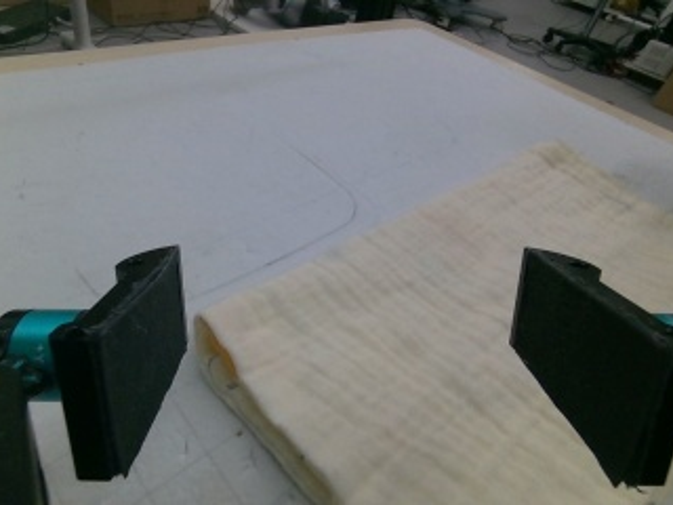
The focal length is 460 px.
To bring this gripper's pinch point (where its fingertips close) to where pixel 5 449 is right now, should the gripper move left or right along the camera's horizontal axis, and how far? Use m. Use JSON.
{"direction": "left", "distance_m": 0.037}

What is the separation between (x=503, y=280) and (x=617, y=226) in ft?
0.359

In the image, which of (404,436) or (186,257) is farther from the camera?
(186,257)

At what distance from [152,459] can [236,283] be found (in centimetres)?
7.8

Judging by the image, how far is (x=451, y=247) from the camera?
24.1cm

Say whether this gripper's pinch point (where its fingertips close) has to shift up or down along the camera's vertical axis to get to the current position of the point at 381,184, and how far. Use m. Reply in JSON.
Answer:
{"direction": "up", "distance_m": 0.048}

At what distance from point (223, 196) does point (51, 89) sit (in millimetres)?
152

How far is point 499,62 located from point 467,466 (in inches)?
18.44

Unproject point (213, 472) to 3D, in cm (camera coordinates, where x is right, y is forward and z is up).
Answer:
(-3.7, 13.6, -6.7)

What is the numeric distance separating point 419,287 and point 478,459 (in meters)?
0.079

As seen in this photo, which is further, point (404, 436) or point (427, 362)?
point (427, 362)

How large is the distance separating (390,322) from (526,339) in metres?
0.096

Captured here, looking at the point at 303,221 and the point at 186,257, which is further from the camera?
the point at 303,221

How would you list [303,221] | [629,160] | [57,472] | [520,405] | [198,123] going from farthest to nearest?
[629,160] > [198,123] > [303,221] > [520,405] > [57,472]

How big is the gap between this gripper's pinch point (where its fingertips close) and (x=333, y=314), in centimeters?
7.8

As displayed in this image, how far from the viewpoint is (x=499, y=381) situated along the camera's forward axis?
18.4 centimetres

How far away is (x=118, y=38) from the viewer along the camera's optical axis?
1918 mm

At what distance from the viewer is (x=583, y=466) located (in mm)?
166

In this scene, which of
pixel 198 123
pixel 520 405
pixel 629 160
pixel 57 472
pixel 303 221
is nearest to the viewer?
pixel 57 472

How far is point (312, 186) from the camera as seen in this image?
25.8cm

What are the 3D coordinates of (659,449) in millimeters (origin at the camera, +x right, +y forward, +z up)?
(47, 69, -29)

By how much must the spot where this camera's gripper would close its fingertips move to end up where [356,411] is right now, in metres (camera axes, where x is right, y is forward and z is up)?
(0.005, 0.046, -0.048)

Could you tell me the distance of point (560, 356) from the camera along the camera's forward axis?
0.090m

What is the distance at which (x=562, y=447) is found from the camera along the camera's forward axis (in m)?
0.169

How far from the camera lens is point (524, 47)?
120.53 inches

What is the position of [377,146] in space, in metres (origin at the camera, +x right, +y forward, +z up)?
(0.027, 0.308, 0.071)

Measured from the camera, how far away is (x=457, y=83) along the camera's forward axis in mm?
431
